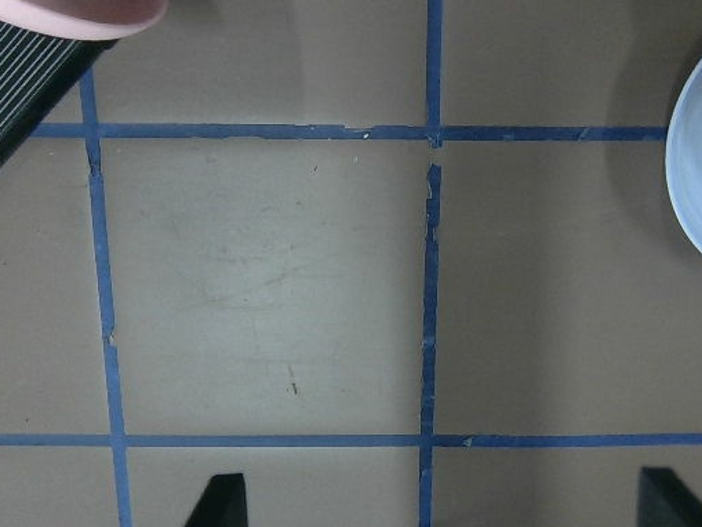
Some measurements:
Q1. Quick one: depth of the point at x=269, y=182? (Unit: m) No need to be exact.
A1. approx. 0.46 metres

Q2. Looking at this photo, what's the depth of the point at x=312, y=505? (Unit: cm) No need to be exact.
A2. approx. 52 centimetres

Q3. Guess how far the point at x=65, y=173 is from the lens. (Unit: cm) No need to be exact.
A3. approx. 46 centimetres

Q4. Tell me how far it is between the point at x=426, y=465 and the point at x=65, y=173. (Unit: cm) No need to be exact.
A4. approx. 35 centimetres

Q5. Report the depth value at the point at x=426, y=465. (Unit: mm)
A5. approx. 507 millimetres

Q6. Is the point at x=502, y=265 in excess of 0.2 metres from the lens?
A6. yes

